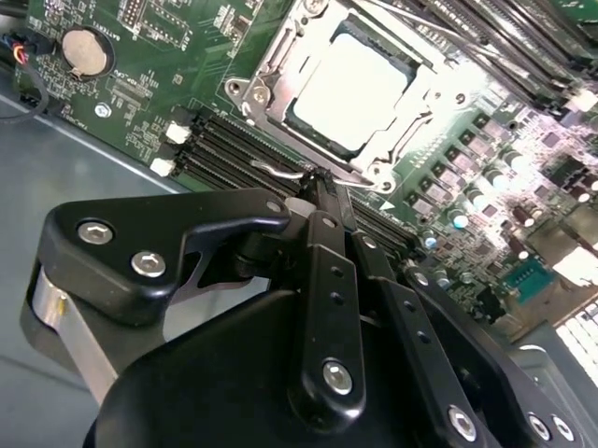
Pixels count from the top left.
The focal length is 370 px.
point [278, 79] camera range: 6.8 inches
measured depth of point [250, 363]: 2.7 inches
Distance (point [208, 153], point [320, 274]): 5.0 inches
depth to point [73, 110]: 7.5 inches
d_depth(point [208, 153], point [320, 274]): 4.1 inches
